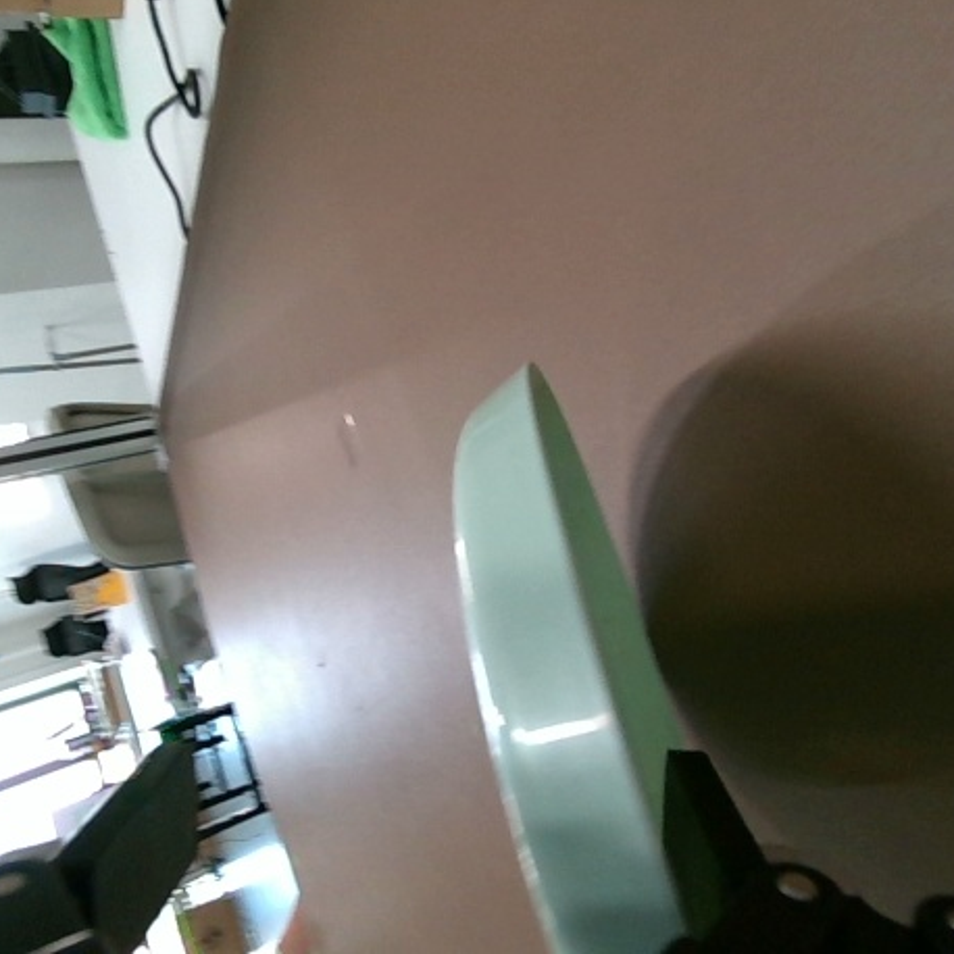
is the green plate at (550, 684) left of the jaws
1. Yes
2. No
-> 2. No
Estimate depth: the green plate at (550, 684).
1. 10.9 cm
2. 15.5 cm
-> 2. 15.5 cm
Tool frame: the green plate at (550, 684)'s up/down offset from the tool axis?
1. 2.0 cm up
2. 2.0 cm down
-> 1. 2.0 cm up
